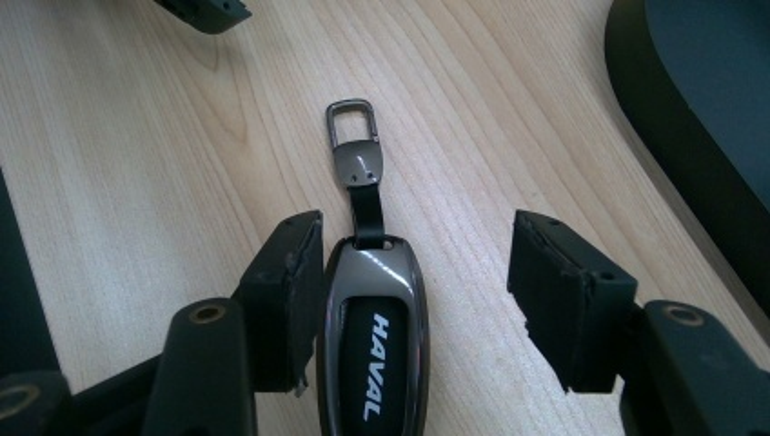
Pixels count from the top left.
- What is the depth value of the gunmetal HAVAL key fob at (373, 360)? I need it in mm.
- 147 mm
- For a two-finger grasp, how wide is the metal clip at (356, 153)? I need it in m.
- 0.020 m
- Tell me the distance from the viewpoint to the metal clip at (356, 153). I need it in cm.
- 16.7 cm
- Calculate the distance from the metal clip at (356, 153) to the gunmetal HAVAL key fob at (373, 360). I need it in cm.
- 8.3 cm
